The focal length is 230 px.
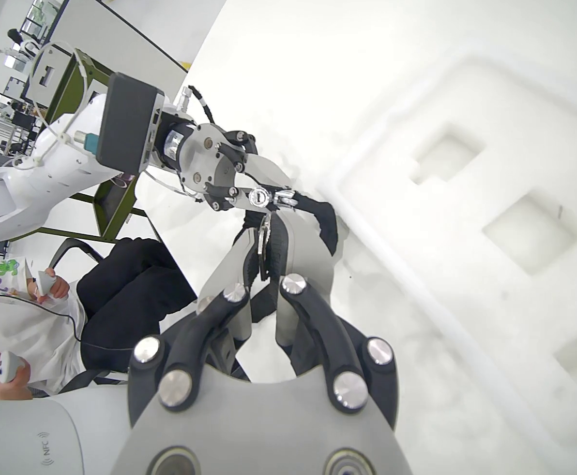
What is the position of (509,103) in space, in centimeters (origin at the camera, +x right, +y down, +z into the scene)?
(18.8, -11.4, 18.8)

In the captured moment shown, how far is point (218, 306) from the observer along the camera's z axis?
0.079 metres

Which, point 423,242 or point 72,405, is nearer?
point 423,242

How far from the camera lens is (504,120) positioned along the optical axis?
0.190 metres

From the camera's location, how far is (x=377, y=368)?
69 millimetres

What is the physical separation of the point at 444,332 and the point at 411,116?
0.198 metres

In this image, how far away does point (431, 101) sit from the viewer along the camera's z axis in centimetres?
21.6

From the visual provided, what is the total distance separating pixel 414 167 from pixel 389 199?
0.038m

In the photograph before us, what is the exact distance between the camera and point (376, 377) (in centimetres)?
6.8

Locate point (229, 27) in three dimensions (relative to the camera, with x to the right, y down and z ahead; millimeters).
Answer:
(-130, -464, 469)

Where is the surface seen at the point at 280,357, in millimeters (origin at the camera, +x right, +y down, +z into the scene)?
(-13, 160, 305)

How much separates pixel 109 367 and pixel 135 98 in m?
0.829

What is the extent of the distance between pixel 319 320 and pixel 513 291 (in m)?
0.187

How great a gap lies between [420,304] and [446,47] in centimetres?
28.3

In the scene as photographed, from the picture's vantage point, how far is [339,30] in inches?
12.81

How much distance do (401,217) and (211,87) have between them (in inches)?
18.80

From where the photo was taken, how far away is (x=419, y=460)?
21.2 centimetres

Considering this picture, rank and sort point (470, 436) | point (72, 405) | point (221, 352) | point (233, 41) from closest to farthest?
point (221, 352), point (470, 436), point (72, 405), point (233, 41)

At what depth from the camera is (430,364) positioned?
222mm

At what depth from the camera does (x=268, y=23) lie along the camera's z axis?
1.339 ft

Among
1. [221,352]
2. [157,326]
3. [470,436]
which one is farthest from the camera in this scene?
[157,326]

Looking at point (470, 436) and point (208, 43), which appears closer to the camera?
point (470, 436)

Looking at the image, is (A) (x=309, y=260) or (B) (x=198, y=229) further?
(B) (x=198, y=229)
